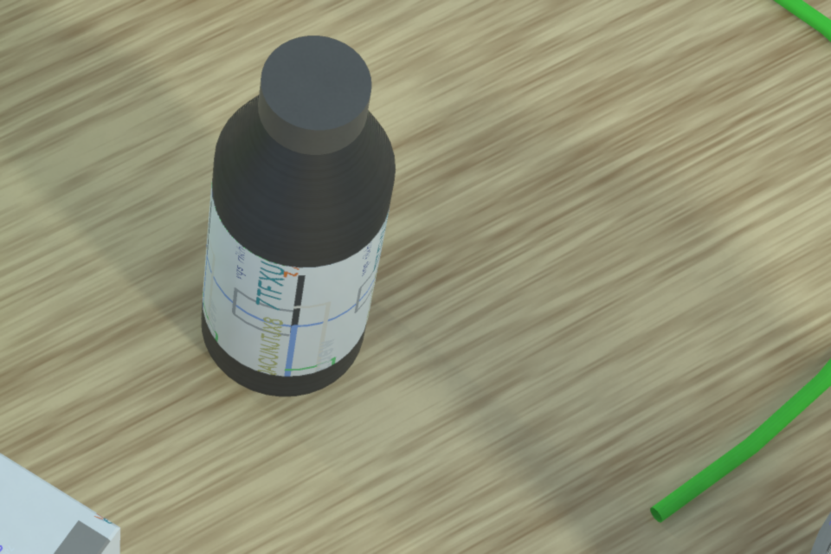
Question: If you measured from the camera, would point (99, 544) or point (764, 434) be closer? Answer in JSON.
Answer: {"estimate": "point (99, 544)"}

Question: Need depth of the bottle @ (297, 222) from the camera. [m] Answer in JSON.
Answer: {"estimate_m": 0.765}

Question: I want to know how far point (616, 486) is from the camera. [m] Answer in JSON.
Answer: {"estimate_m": 0.854}

Question: How far is point (349, 159) from me, looking through this camera in m? Answer in JSON.
Answer: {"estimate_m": 0.757}

Question: Give me the range from the camera to point (302, 492). [m] Answer in JSON.
Answer: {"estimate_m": 0.842}

Question: Checking: how far is point (311, 312) from my camera right now in m? Answer in JSON.
Answer: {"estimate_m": 0.807}

Question: Point (281, 140) is less than 0.4 metres from camera, true? Answer in JSON.
Answer: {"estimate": false}

